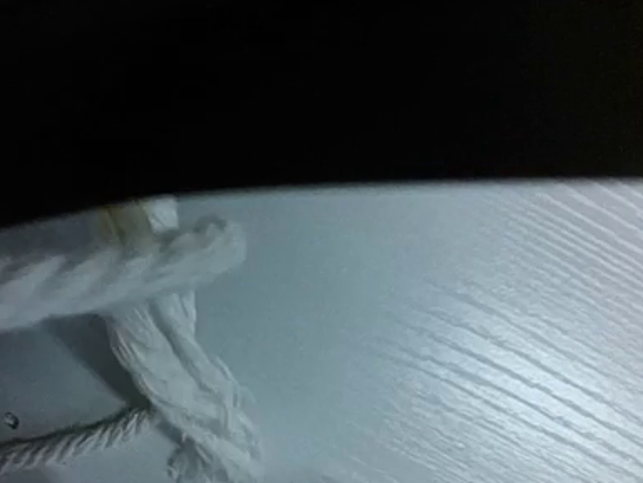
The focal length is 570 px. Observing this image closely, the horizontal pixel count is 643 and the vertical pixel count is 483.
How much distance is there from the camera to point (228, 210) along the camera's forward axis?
0.446ft

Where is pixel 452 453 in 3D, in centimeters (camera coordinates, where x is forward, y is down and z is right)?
(12.6, 5.0, 3.2)

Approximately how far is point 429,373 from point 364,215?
0.041 m

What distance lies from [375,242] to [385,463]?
0.052 metres

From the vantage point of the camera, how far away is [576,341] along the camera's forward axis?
0.134 meters

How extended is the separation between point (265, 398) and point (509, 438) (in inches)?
2.36

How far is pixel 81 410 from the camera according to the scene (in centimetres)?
12.3

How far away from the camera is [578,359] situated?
13.3 cm

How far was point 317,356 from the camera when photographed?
0.130m

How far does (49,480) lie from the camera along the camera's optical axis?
118mm

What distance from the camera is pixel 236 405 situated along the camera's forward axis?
12.6 cm

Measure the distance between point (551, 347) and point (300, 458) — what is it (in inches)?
2.65

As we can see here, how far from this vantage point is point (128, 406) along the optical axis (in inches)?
4.89

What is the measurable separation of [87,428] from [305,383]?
53 millimetres

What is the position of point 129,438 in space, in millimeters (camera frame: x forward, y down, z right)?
(122, 46, -44)

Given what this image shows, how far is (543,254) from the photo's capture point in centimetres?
13.9

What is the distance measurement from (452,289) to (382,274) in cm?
1.8

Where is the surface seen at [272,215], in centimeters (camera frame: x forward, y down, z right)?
(13.7, -0.6, -1.2)
